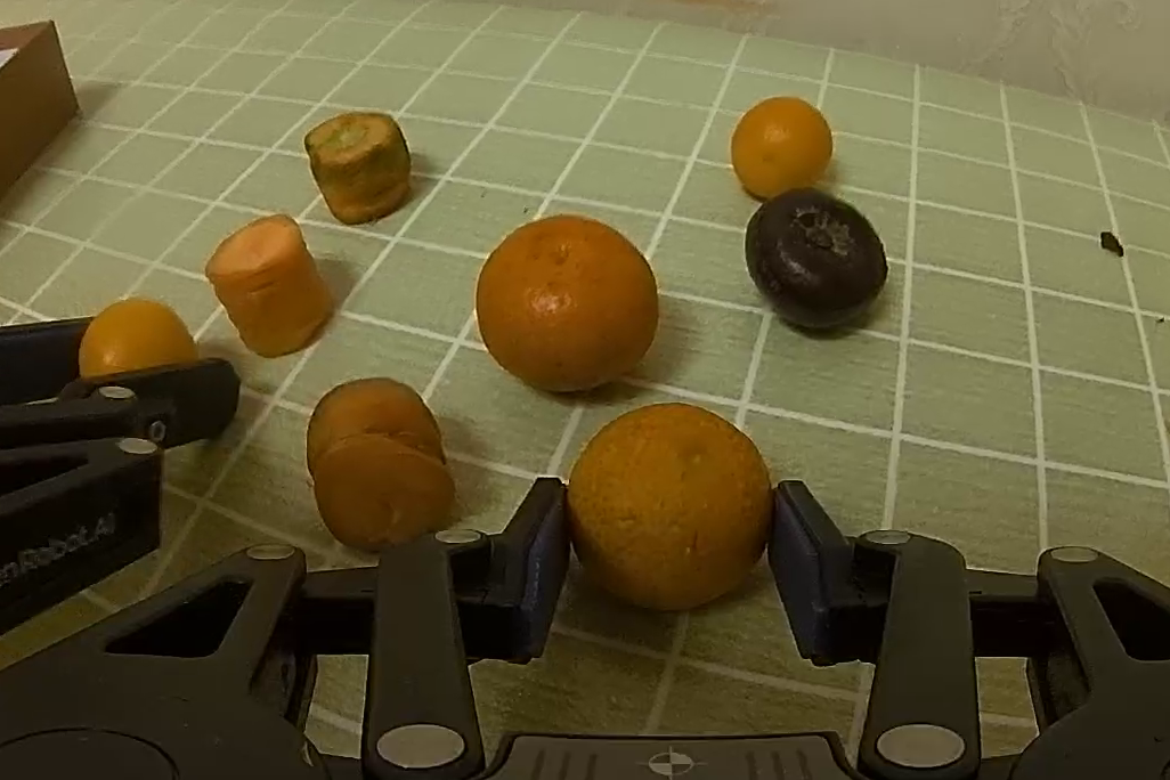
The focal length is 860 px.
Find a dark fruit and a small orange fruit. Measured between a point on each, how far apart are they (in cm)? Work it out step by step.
Dark fruit: at (814, 251), depth ≈ 22.3 cm
Small orange fruit: at (567, 297), depth ≈ 19.3 cm
Difference across the image ≈ 6.2 cm
Depth difference = 22.3 - 19.3 = 3.0 cm
Total distance = sqrt(difference across the image^2 + depth difference^2) = sqrt(6.2^2 + 3.0^2) = 6.9 cm
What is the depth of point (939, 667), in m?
0.071
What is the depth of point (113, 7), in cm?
40.2
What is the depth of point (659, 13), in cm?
40.8
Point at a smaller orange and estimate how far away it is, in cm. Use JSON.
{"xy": [136, 333], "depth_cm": 18.2}
